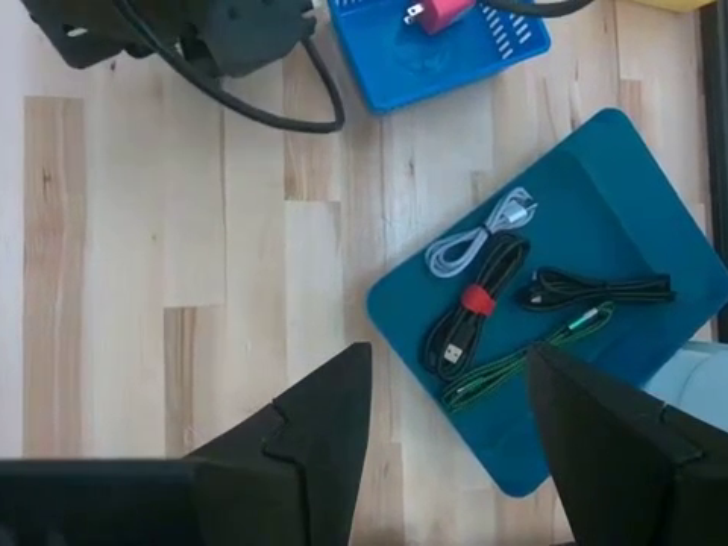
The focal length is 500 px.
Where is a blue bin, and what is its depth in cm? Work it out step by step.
Pixel: (411, 65)
Edge pixels: (346, 56), (531, 56)
Span in the image = 531 - 346 = 185 px
True span: about 14.1 cm
Depth = focal length * true span / span in the image = 500 * 14.1 / 185 = 38.1 cm
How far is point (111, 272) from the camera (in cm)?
35.2
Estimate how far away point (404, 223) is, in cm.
40.4
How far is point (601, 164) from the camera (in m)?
0.43
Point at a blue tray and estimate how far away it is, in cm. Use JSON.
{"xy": [613, 229], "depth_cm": 44.9}
